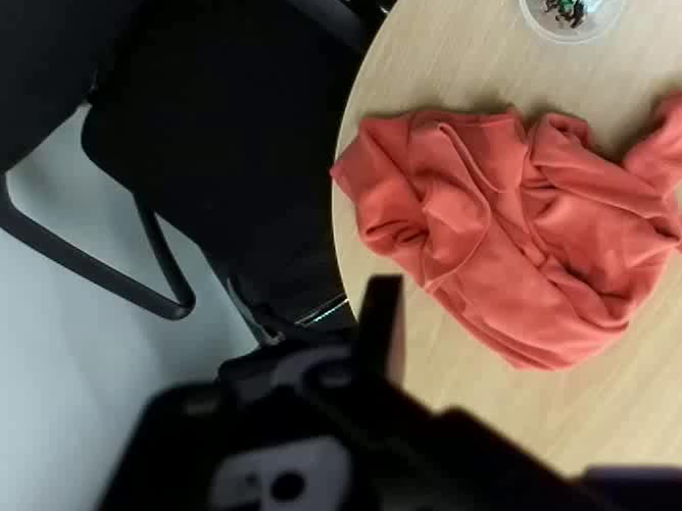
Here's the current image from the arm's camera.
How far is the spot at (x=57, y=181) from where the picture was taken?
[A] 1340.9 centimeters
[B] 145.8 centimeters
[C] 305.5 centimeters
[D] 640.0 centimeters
B
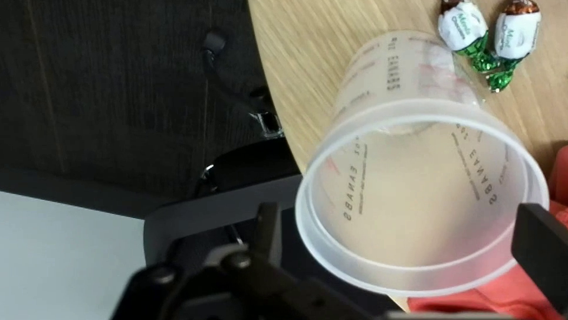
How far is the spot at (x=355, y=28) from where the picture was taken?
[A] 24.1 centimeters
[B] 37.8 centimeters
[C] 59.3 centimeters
A
